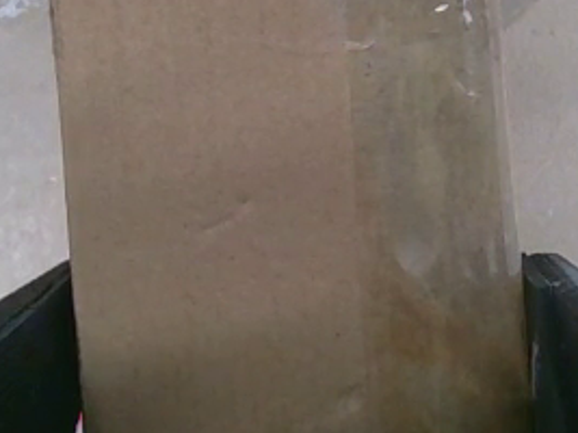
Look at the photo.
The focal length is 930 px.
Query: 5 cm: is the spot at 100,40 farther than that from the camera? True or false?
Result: True.
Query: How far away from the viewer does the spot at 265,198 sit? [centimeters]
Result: Approximately 12.3 cm.
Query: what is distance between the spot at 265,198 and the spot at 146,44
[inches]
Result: Approximately 1.0 in.
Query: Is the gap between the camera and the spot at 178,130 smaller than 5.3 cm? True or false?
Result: False.
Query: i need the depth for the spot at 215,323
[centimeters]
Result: Approximately 12.4 cm.
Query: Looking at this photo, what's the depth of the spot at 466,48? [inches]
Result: Approximately 4.9 in.
